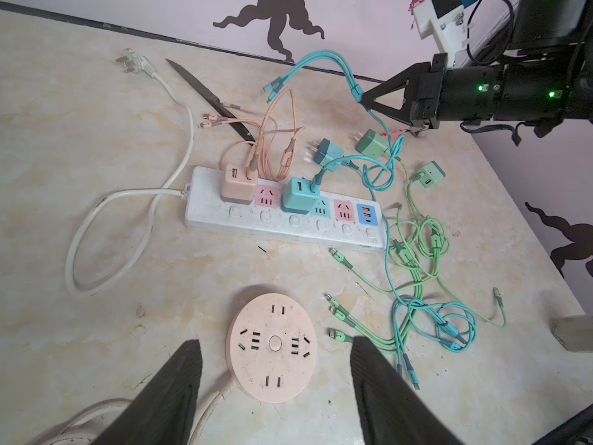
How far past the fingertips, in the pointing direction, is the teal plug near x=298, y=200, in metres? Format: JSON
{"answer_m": 0.235}
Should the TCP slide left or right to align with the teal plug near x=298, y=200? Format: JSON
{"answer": "right"}
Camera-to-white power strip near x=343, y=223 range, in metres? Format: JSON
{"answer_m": 0.375}
